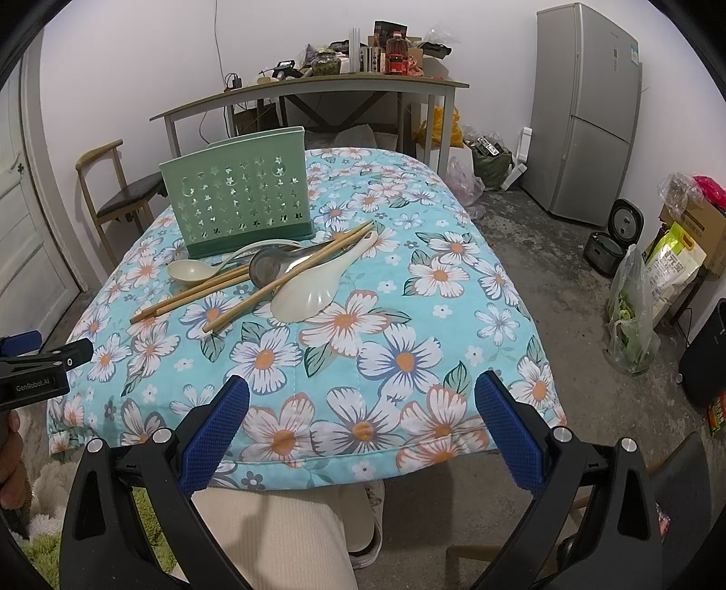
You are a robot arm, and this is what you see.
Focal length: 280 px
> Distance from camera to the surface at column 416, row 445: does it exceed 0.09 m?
yes
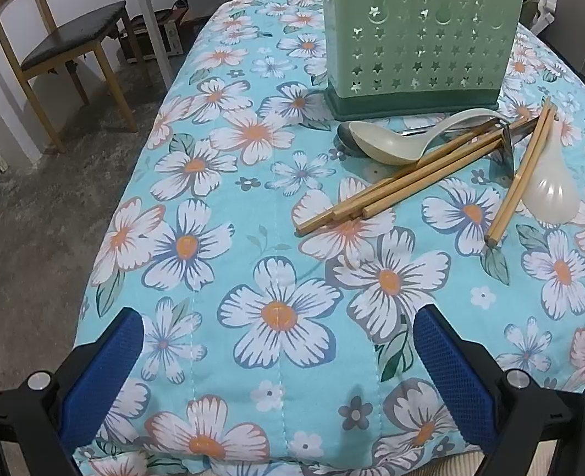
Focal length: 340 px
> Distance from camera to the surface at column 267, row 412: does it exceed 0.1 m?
yes
